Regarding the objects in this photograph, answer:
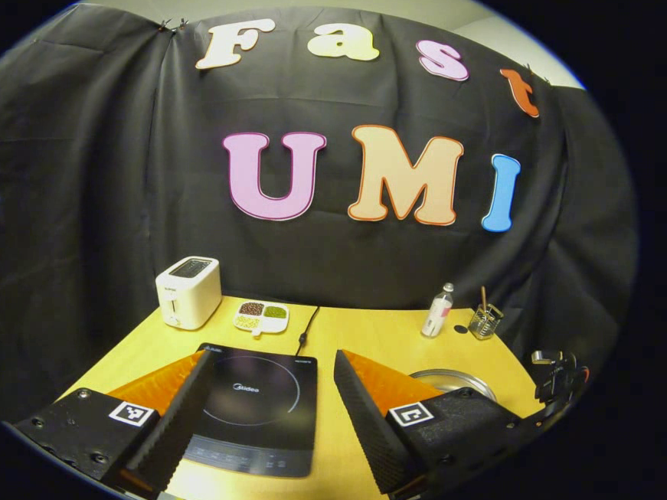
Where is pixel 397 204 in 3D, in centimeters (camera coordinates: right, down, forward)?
(18.3, -14.1, 66.4)

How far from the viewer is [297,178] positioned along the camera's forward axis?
2.074 feet

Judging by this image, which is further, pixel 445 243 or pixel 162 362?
pixel 445 243

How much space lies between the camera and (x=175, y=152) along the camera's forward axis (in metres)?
0.585

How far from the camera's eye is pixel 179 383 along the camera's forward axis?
3.33 inches

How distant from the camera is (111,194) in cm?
47.5

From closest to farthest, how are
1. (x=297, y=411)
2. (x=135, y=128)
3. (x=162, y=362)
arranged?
(x=297, y=411) → (x=162, y=362) → (x=135, y=128)

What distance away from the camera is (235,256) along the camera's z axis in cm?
70.6

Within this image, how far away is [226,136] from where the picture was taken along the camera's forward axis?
0.588 metres

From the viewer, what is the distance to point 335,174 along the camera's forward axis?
63.6 cm

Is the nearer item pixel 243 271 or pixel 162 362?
pixel 162 362

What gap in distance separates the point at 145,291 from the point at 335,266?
2.231ft

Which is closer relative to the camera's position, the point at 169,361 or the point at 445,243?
the point at 169,361

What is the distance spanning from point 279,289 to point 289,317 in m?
0.108

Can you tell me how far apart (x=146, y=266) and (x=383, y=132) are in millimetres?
909

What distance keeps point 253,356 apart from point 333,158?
0.585 m

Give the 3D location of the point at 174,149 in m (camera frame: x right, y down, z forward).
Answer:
(-0.472, -0.363, 0.581)

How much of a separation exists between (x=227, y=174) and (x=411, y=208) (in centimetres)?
54.6

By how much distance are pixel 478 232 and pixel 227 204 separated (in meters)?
0.822

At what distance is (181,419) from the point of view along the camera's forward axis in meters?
0.064

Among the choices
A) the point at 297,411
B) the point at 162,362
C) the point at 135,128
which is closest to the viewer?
the point at 297,411

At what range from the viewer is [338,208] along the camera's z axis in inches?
26.30

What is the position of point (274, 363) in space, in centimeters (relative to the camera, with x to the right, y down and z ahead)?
(-10.8, 26.4, 44.0)
